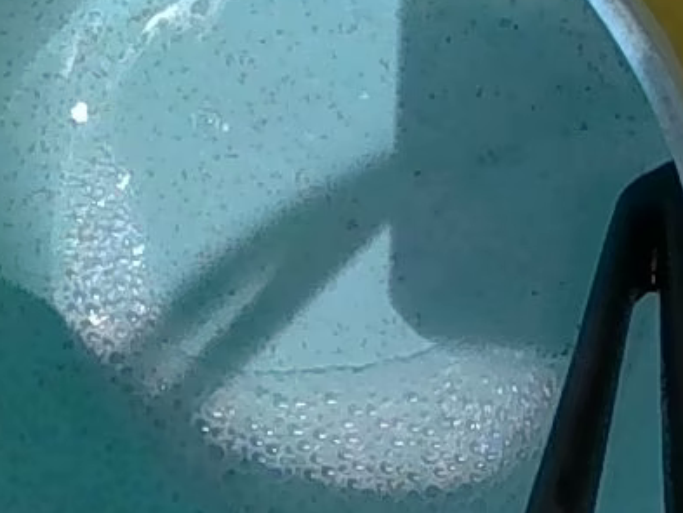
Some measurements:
What's the camera's distance to the teal-blue bowl @ (x=136, y=273) in centimetres? A rough figure will do. Tell me briefly.
Answer:
18 cm, roughly.
What's the camera's distance to pixel (x=152, y=139) in centimetres? A rough figure will do. Tell me briefly.
Answer:
17 cm, roughly.
What's the camera's distance to pixel (x=108, y=409) in centimetres? A rough figure will do. Tell me briefly.
Answer:
18 cm, roughly.
What's the camera's distance to pixel (x=383, y=195) in centimetres? A rough figure will do. Tell me briefly.
Answer:
16 cm, roughly.
What's the camera's distance to pixel (x=513, y=89) in centimetres? A rough figure will do. Tell me briefly.
Answer:
15 cm, roughly.
What's the camera's distance to pixel (x=259, y=306) in centimetres? A rough figure will do. Tell me briefly.
Answer:
17 cm, roughly.
What distance separates pixel (x=369, y=63) from the camera in centimetres? A rough figure will do. Tell me briefly.
Answer:
Pixel (x=369, y=63) sits about 16 cm away.
What's the camera's distance to pixel (x=113, y=430) in centimetres? A rough figure will do. Tell me briefly.
Answer:
I'd estimate 17 cm.
